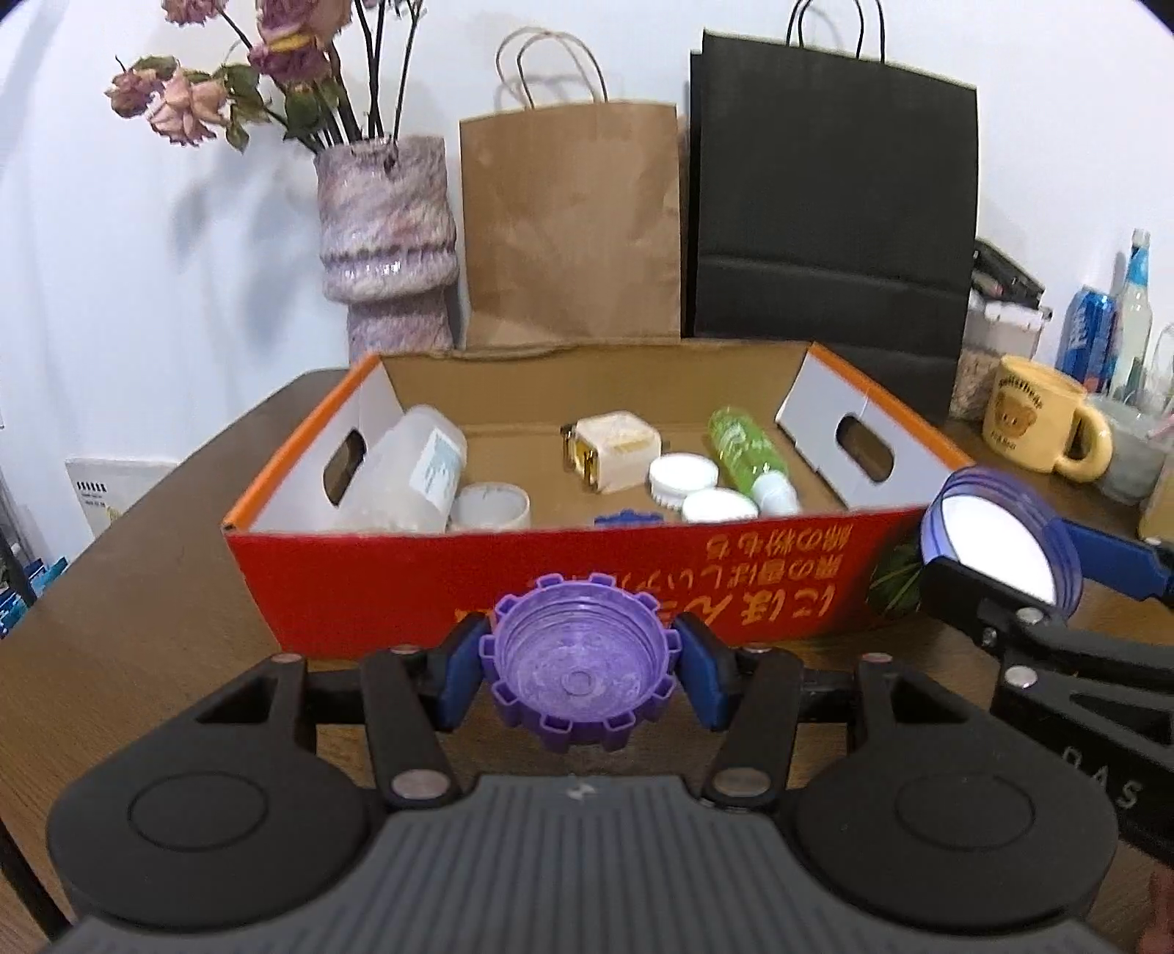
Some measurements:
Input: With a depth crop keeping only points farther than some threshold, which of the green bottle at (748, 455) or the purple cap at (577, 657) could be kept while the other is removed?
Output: the green bottle
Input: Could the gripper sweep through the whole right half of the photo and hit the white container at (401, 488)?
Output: no
